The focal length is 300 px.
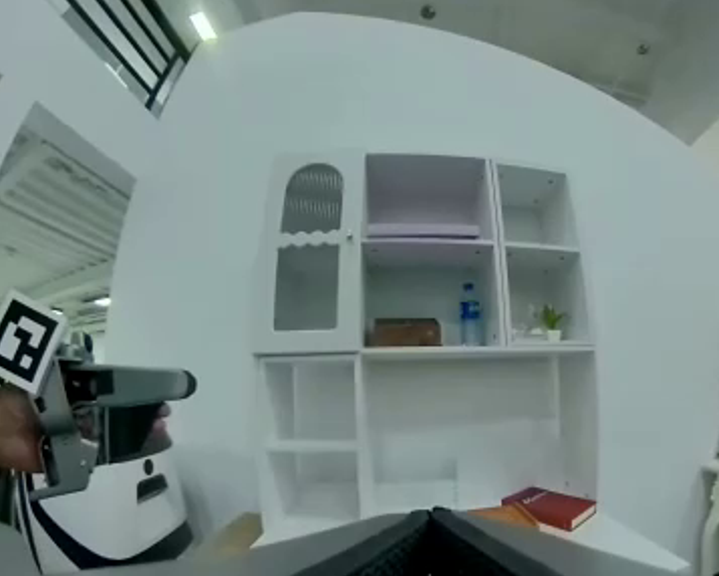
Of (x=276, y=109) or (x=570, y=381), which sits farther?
(x=276, y=109)

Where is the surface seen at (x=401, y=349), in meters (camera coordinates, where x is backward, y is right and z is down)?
(-0.784, 0.108, 0.160)

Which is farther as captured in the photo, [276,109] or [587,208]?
[276,109]

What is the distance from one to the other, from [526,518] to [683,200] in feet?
5.420

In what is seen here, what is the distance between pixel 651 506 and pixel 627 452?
30.0 centimetres

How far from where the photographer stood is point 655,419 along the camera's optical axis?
73.2cm

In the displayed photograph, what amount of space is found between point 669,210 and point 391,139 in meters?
1.319

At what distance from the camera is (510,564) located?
5.0 cm

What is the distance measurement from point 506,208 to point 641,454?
112.7 centimetres

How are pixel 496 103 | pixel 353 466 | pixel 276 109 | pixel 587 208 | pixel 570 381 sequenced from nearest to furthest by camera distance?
1. pixel 570 381
2. pixel 353 466
3. pixel 587 208
4. pixel 496 103
5. pixel 276 109

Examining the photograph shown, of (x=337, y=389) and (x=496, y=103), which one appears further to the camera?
(x=496, y=103)

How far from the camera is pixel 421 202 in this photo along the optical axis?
44.74 inches

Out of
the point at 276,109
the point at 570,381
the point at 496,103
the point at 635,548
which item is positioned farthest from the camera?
the point at 276,109

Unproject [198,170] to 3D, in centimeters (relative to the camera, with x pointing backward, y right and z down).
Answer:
(-138.8, -74.6, -55.1)

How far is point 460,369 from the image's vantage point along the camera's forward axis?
0.974m

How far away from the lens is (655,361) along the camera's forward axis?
0.798 m

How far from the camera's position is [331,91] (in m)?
1.405

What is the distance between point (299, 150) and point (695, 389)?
1.976 metres

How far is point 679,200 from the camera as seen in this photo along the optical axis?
985 millimetres

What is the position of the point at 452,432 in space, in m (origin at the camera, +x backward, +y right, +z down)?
(-0.914, 0.302, 0.486)

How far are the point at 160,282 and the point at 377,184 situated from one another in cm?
97.0

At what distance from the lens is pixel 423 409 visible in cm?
95.3

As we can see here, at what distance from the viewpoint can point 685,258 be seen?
893 mm
